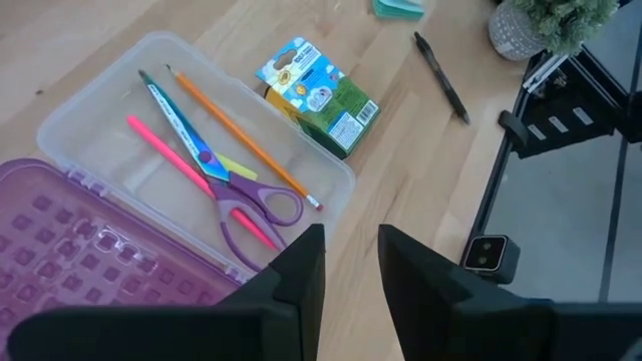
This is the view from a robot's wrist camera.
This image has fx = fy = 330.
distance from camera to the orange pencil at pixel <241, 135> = 29 centimetres
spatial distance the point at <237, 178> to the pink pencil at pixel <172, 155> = 6 centimetres
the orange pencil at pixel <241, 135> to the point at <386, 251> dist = 23 centimetres
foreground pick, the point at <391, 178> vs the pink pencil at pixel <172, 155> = the pink pencil at pixel <172, 155>
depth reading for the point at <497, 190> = 43 centimetres
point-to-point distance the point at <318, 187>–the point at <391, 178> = 9 centimetres
